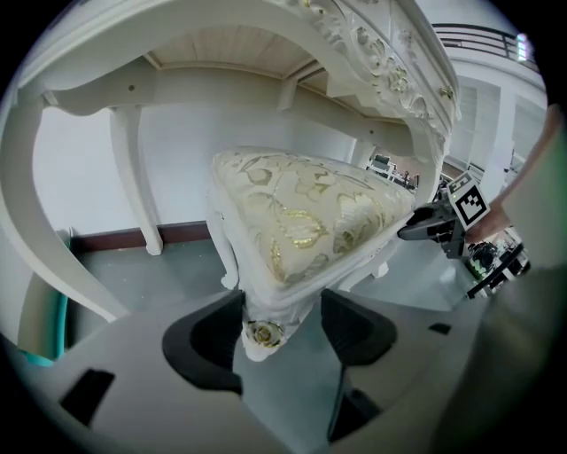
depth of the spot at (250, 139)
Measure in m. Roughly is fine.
0.45 meters.

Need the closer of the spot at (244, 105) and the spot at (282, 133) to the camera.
The spot at (244, 105).

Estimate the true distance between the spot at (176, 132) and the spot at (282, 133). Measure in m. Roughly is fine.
0.39 meters.

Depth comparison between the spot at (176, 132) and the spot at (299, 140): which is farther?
The spot at (299, 140).

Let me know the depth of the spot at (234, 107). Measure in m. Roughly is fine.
0.35 meters.

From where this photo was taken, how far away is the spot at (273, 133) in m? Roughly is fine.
0.47 meters.

